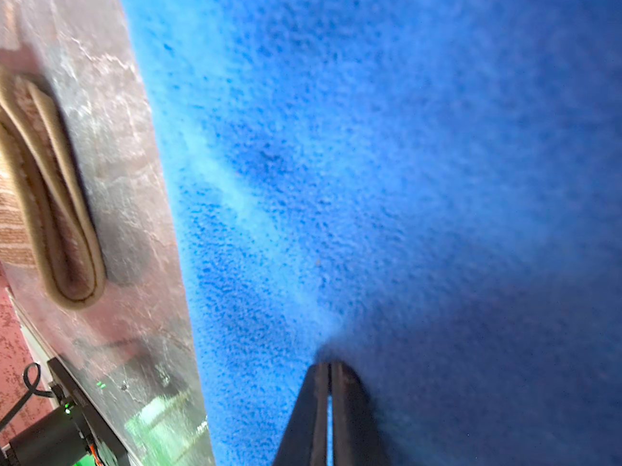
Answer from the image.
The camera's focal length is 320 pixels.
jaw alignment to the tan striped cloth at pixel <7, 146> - Left 17cm / up 4cm
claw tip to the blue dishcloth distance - 8cm
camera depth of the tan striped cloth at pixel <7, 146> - 17cm
